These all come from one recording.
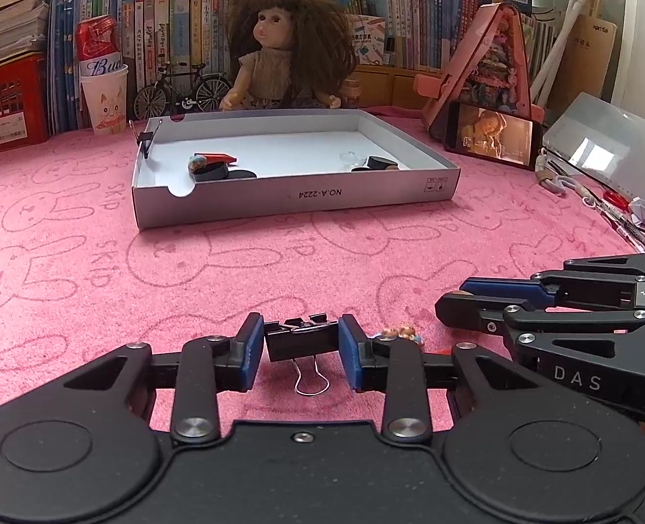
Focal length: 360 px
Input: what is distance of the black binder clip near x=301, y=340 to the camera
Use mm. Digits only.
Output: 152
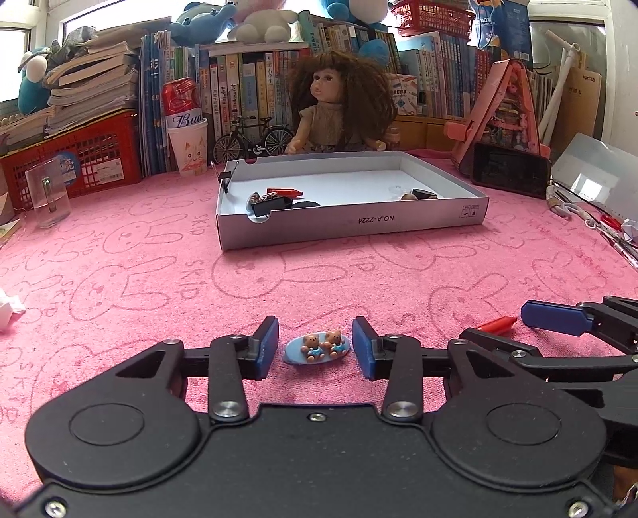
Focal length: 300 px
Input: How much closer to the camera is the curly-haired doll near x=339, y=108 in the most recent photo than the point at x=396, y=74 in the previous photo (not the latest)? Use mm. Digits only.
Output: 139
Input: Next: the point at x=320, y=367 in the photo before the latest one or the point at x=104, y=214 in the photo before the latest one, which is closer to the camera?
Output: point at x=320, y=367 in the photo before the latest one
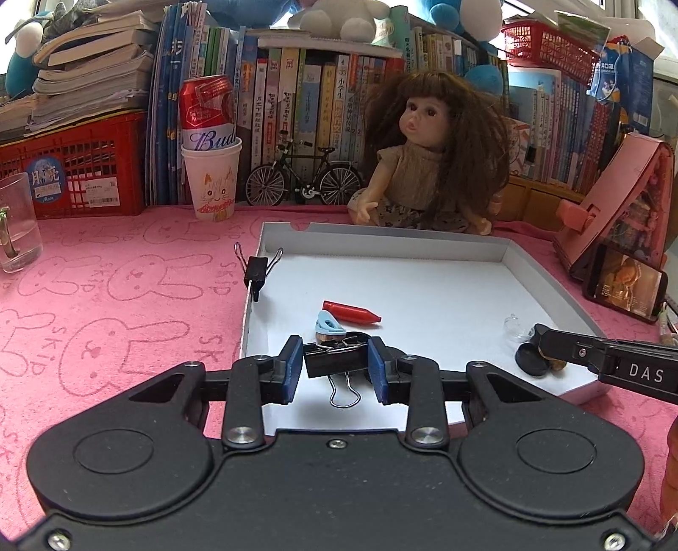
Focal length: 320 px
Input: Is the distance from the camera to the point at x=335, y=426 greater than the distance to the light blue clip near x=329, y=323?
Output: no
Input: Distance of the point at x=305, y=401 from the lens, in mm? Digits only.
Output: 178
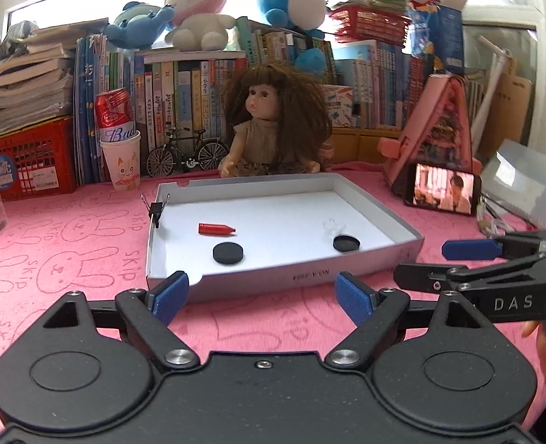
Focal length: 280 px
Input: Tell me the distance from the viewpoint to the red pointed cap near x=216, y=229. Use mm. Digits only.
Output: 341
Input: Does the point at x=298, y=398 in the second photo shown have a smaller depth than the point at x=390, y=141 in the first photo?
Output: yes
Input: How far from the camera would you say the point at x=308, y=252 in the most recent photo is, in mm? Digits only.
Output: 325
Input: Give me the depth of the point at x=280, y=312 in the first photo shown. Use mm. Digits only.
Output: 207
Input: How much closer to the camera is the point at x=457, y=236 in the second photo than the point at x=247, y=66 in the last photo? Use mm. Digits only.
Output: 205
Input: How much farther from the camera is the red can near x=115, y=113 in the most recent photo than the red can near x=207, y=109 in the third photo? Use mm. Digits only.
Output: 84
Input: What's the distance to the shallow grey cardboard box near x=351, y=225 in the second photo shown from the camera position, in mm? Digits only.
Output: 282
